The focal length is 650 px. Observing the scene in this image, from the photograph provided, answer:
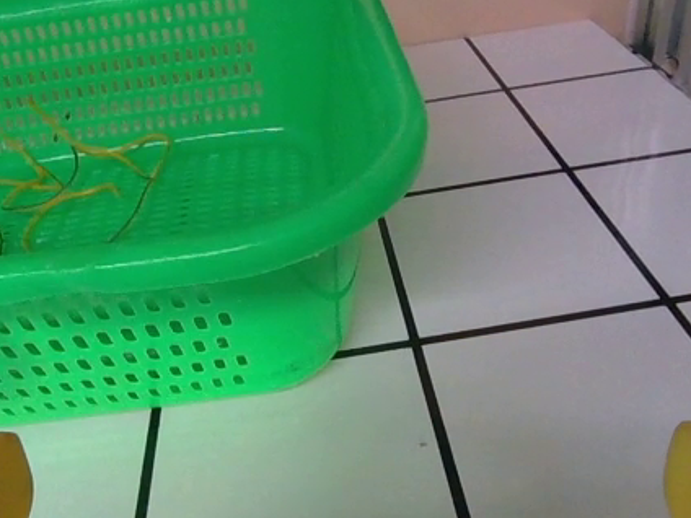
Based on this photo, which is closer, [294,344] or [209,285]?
[209,285]

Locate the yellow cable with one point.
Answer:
(54, 181)

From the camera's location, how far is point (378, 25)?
246 millimetres

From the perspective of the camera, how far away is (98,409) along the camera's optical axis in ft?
0.764

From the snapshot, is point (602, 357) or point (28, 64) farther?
point (28, 64)

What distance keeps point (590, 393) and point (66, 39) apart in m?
0.323

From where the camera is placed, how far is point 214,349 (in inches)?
8.15

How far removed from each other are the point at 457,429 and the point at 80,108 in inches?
11.28

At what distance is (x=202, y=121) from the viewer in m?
0.379

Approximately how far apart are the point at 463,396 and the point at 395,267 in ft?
0.246

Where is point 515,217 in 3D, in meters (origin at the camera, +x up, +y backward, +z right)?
(0.020, -0.306, 0.081)

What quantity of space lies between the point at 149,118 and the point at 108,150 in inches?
1.21

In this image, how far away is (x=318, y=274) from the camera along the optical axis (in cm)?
19.6

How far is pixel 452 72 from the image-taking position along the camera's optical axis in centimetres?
43.9

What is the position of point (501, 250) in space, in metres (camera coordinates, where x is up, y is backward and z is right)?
(0.004, -0.289, 0.069)

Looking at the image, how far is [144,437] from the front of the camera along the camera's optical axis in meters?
0.230

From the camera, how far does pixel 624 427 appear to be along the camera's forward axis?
0.214 m

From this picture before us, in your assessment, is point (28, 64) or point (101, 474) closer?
point (101, 474)

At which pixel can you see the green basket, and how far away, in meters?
(398,121), 0.187 meters
